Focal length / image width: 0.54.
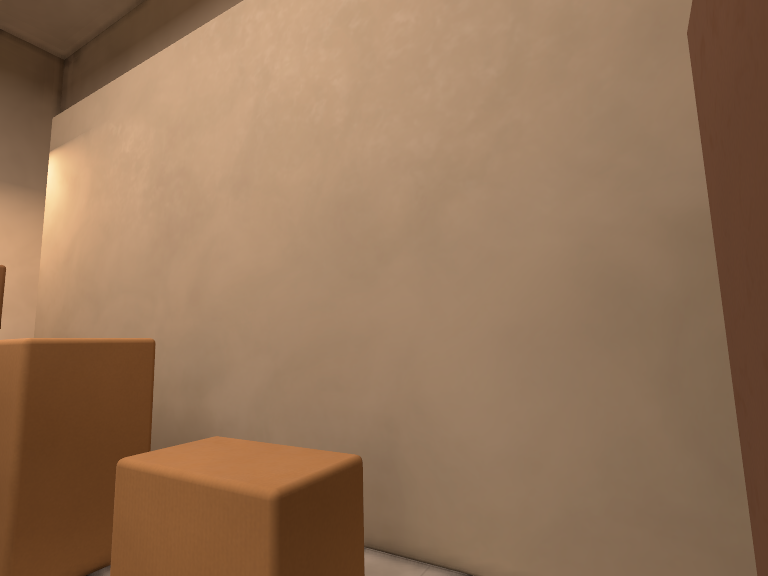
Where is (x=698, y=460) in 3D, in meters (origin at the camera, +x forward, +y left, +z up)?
(0.761, -0.565, -0.310)

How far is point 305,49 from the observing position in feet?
4.520

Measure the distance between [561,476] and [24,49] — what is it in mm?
3946

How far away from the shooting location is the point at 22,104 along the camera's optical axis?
2.808 m

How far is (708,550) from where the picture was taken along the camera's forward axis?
74.1 centimetres

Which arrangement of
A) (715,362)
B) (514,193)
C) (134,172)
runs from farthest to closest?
1. (134,172)
2. (514,193)
3. (715,362)

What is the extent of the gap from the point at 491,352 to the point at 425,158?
525 millimetres

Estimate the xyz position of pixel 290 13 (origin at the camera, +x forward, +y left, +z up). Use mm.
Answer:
(1432, 316, 928)

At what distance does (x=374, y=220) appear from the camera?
1171 mm

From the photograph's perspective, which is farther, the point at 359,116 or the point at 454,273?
the point at 359,116

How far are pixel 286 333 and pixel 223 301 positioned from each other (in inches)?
12.40

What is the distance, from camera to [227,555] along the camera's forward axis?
2.216 ft

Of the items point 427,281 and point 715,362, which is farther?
point 427,281

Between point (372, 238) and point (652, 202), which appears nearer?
point (652, 202)

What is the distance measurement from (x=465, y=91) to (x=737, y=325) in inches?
33.76

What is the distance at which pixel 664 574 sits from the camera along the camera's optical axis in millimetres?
769

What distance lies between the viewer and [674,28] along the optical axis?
0.849 meters

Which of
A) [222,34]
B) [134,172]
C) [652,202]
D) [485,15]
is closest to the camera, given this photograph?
[652,202]

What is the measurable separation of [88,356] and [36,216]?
8.179 feet

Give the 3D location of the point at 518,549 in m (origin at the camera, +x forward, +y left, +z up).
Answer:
(0.898, -0.285, -0.554)

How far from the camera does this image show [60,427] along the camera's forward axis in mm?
959

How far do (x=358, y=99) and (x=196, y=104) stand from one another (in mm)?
792

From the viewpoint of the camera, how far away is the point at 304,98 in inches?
53.44
